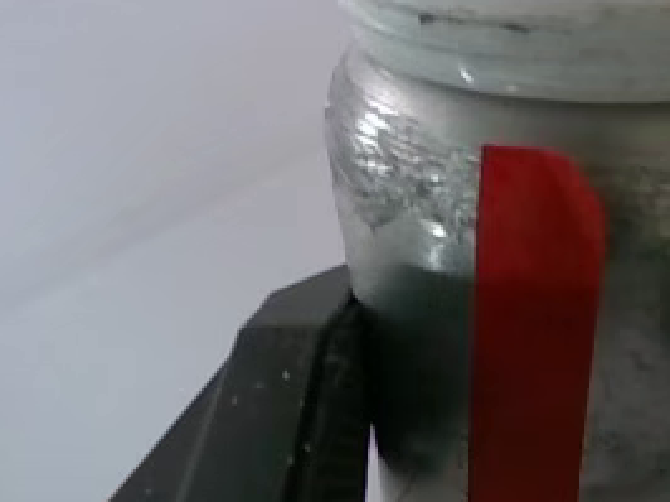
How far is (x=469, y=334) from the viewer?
0.244 ft

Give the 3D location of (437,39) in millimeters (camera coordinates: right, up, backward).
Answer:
(7, 15, -68)

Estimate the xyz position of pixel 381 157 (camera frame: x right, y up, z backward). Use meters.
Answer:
(0.004, 0.007, -0.075)

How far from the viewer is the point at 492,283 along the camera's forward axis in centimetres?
7.2

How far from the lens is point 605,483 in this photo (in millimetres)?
77

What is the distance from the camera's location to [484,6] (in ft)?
0.214

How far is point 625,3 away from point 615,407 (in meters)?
0.030

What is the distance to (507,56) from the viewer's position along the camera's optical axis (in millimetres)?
65

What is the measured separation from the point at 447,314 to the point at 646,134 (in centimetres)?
2.0

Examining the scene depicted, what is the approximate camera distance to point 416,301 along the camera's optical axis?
77 millimetres

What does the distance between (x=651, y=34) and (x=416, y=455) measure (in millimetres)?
41

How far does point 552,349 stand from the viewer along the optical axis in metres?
0.072

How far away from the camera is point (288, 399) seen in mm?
72

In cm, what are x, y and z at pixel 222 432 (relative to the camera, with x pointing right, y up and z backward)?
(-0.7, -1.2, -7.1)

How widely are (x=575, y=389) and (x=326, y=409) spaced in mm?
18

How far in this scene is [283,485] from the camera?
0.216 ft
